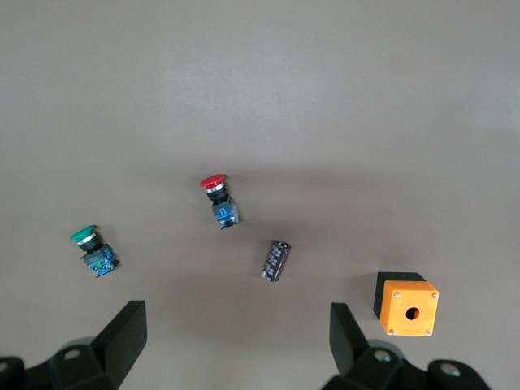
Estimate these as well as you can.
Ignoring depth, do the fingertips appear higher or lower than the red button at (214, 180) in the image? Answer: Lower
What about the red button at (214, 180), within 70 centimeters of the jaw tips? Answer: Yes
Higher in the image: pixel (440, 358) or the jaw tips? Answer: The jaw tips
